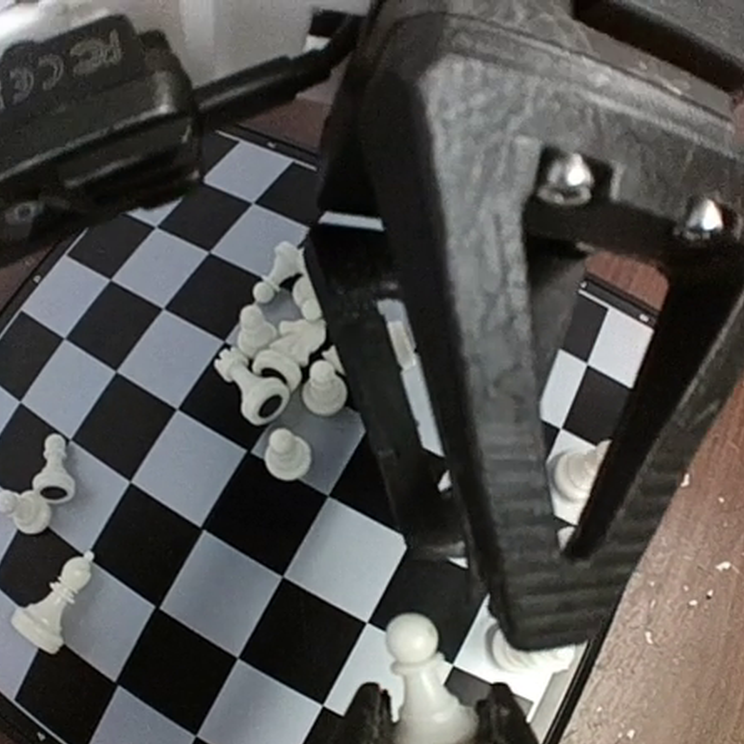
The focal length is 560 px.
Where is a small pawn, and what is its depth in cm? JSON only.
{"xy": [288, 458], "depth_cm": 18.7}
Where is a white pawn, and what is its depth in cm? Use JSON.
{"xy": [437, 726], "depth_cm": 7.8}
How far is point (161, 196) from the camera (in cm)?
8.2
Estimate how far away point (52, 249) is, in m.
0.209
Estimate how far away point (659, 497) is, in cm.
7.6
